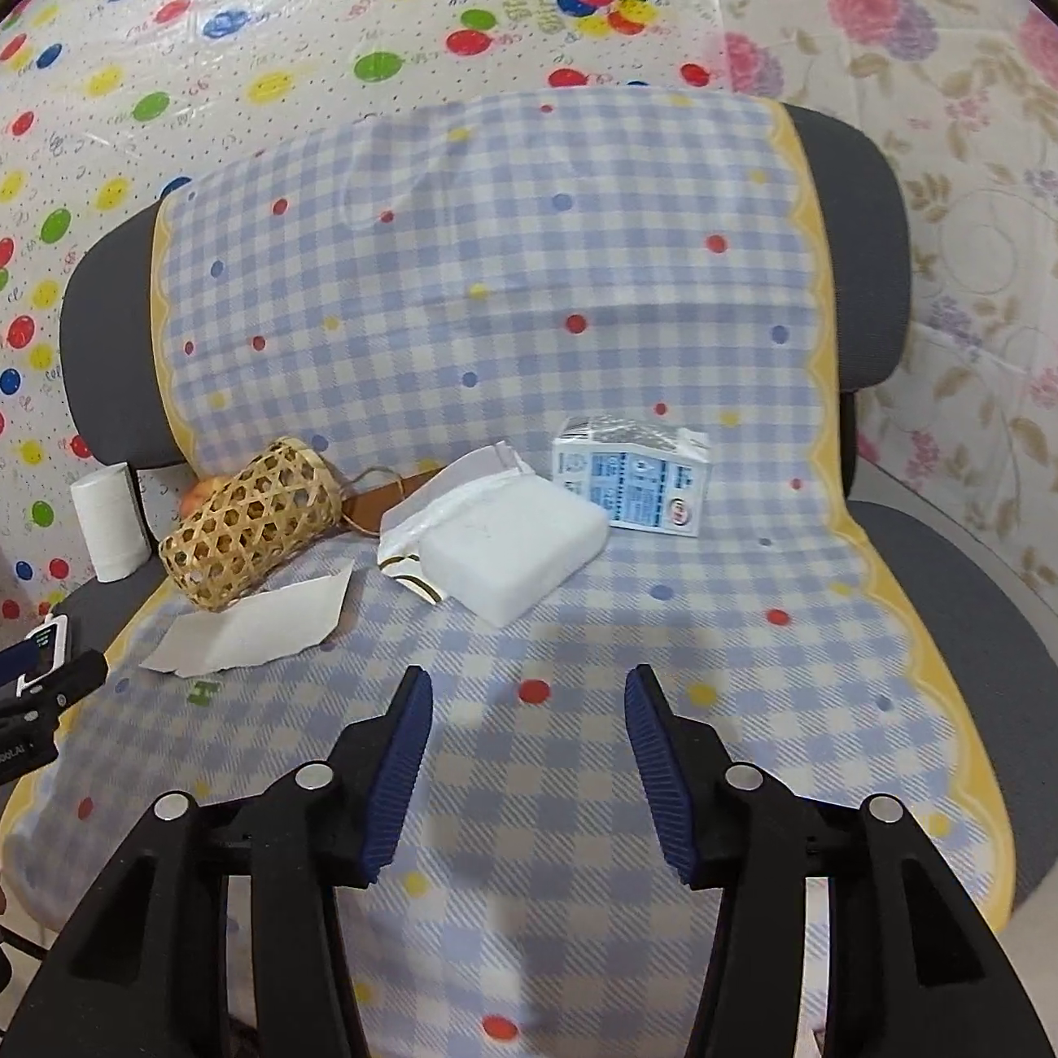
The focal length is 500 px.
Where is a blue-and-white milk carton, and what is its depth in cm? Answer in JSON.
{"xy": [631, 476], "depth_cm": 33.4}
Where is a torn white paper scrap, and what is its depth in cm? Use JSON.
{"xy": [253, 631], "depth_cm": 29.1}
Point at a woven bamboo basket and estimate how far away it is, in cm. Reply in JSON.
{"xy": [253, 521], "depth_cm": 31.5}
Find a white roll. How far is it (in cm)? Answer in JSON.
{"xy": [111, 521], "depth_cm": 35.6}
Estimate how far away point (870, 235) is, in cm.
27.3
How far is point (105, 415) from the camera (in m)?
0.367
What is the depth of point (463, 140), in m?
0.280
